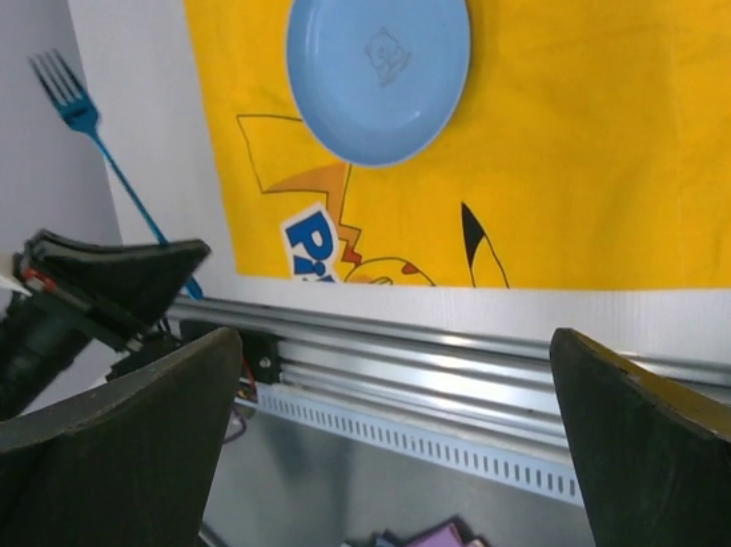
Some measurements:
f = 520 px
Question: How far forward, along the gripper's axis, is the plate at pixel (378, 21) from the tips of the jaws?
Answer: 15.1 inches

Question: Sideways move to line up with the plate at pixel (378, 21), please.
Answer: left by 0.8 inches

